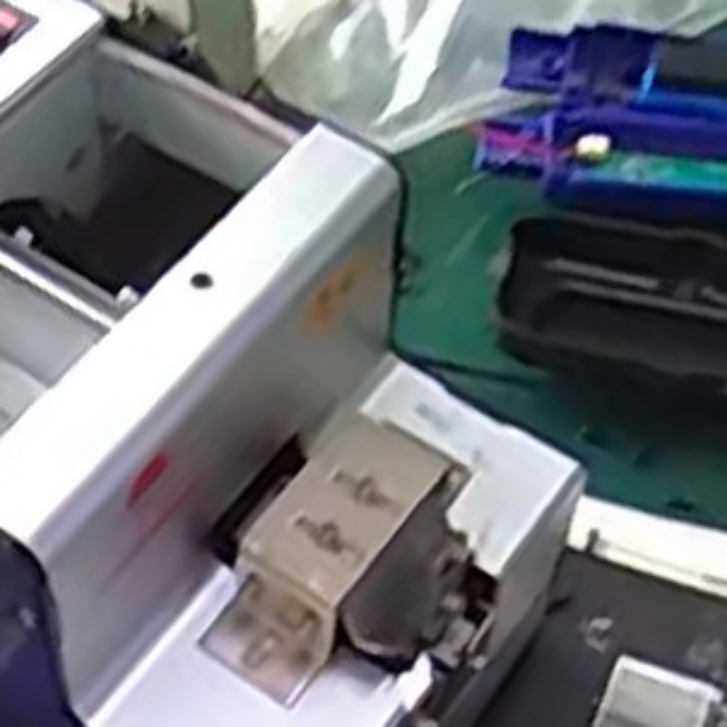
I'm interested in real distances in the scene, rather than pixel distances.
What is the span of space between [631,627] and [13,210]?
0.652 feet

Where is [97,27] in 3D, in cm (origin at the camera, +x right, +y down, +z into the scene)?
(-6.3, -7.9, 39.1)

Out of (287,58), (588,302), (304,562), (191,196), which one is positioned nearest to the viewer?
(304,562)

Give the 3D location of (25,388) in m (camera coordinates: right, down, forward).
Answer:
(-0.072, 0.005, 0.353)

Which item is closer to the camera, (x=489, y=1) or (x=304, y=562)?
(x=304, y=562)

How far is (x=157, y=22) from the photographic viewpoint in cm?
53.1

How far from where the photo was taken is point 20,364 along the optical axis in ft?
1.180

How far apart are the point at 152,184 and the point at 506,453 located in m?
0.109

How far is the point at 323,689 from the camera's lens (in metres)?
0.368

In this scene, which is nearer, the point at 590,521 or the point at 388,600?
the point at 388,600

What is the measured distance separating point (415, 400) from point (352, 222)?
0.055 meters

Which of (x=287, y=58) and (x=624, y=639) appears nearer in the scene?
(x=624, y=639)

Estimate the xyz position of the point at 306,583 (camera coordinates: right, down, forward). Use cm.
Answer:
(-1.2, 4.6, 35.4)

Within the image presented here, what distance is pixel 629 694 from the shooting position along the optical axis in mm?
450

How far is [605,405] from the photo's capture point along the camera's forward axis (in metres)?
0.496

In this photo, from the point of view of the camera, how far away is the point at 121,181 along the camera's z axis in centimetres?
41.7

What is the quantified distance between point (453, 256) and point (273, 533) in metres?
0.205

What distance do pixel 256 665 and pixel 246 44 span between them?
269 mm

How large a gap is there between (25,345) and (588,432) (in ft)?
0.644

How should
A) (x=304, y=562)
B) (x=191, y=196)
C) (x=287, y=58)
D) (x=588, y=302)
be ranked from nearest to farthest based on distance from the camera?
1. (x=304, y=562)
2. (x=191, y=196)
3. (x=588, y=302)
4. (x=287, y=58)

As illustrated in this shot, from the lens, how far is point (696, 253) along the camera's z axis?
20.47 inches

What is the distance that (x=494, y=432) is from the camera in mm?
404

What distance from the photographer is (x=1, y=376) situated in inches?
13.99
